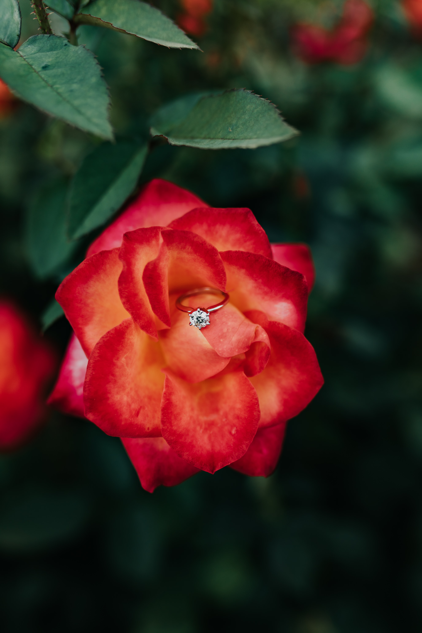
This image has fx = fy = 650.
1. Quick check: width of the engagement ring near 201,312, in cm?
1.9 cm
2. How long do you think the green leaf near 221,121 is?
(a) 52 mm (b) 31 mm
a
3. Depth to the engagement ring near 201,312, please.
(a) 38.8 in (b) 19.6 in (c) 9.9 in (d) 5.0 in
c
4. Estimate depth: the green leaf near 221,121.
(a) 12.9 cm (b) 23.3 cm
b
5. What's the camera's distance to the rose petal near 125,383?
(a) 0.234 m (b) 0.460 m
a
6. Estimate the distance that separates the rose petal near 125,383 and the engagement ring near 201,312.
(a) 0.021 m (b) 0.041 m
b
